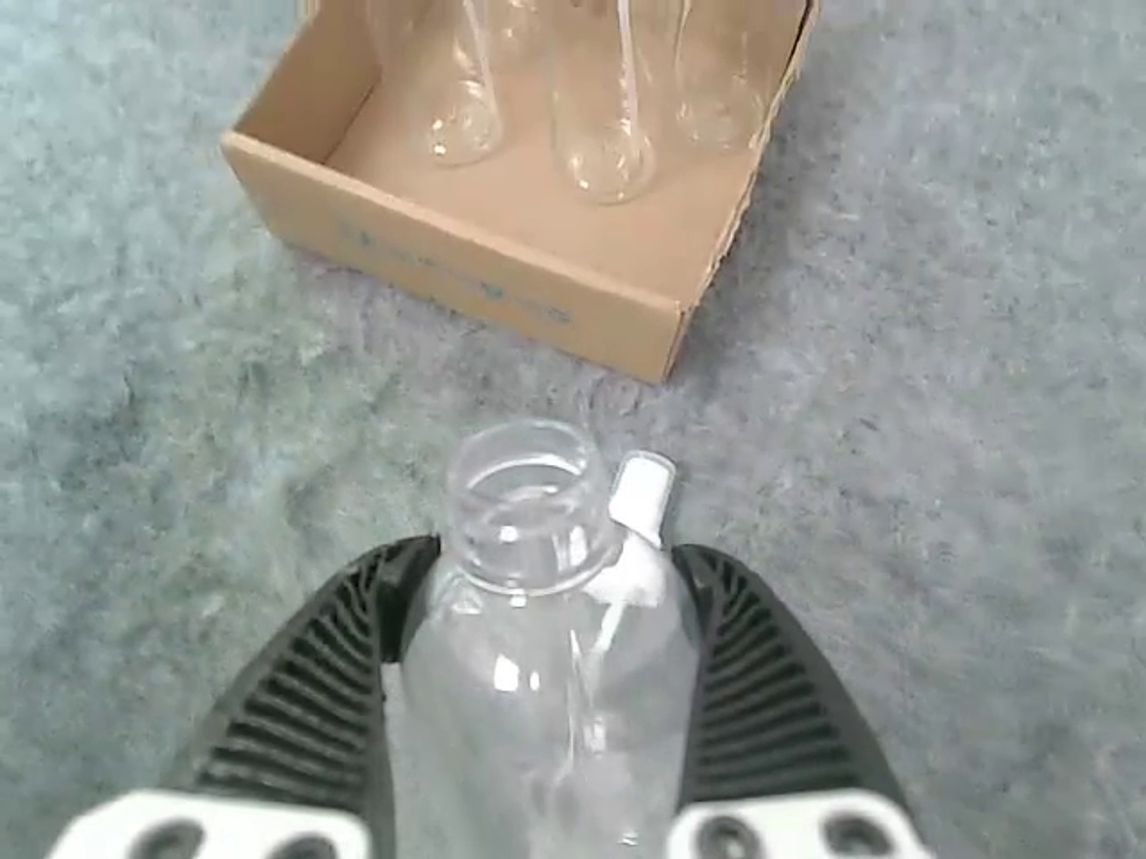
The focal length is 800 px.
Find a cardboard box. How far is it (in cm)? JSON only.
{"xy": [482, 294], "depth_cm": 27.1}
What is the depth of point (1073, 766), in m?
0.23
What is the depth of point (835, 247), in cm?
30.7
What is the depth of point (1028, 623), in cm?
25.1
